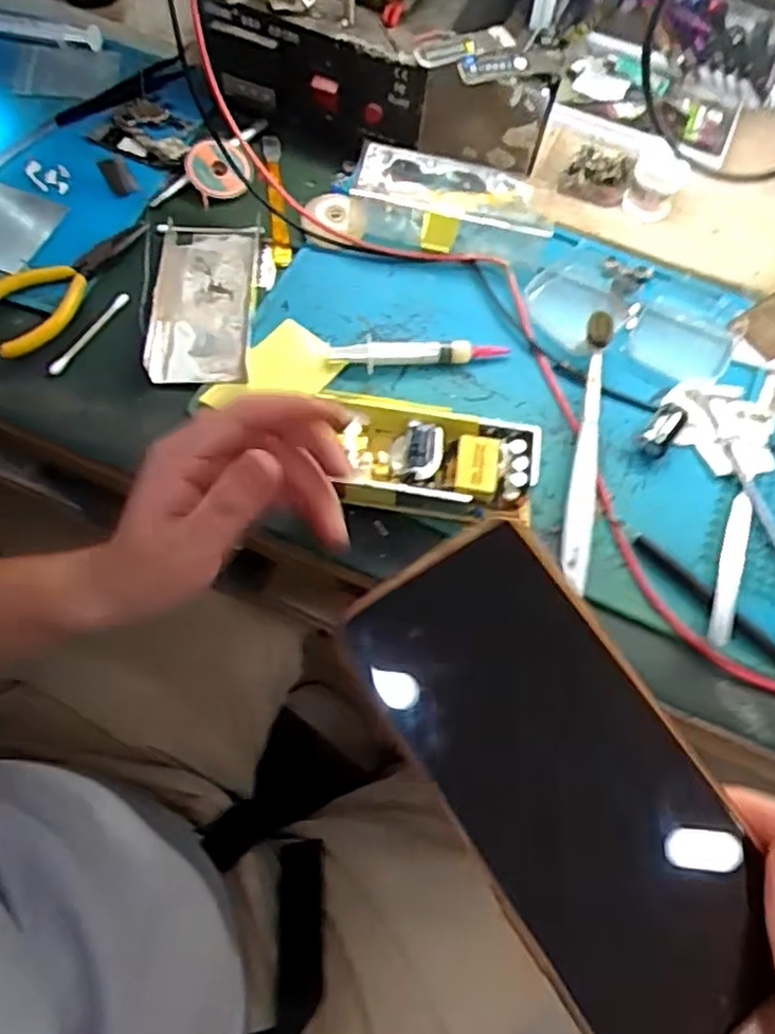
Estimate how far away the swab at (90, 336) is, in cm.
45.3
